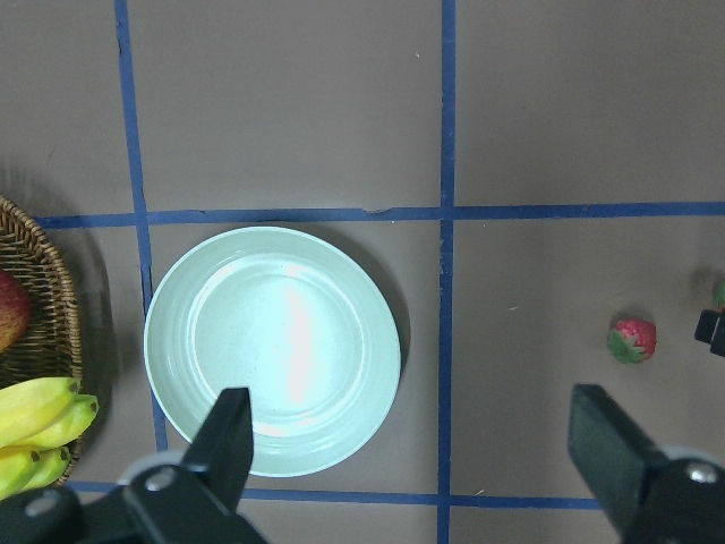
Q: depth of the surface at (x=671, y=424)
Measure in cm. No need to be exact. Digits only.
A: 41
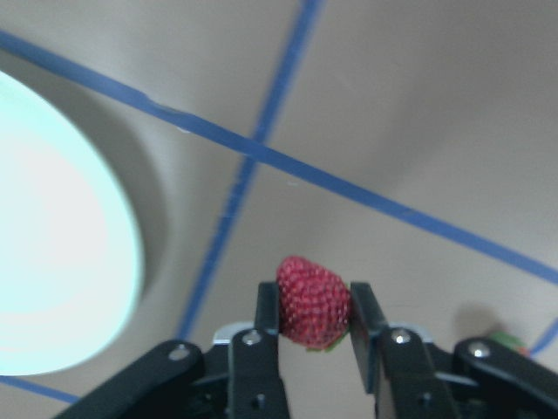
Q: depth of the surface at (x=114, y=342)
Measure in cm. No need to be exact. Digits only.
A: 29
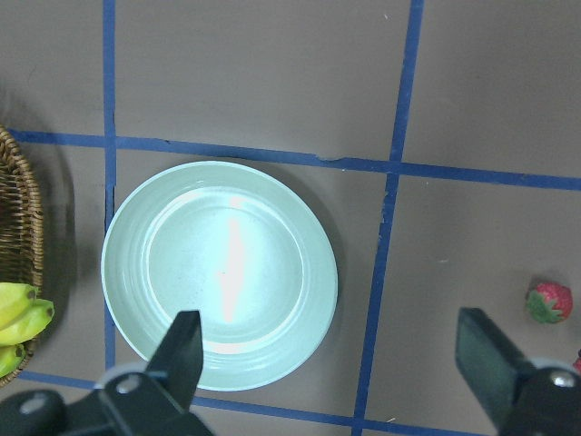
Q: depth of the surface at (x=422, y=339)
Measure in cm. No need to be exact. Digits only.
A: 37
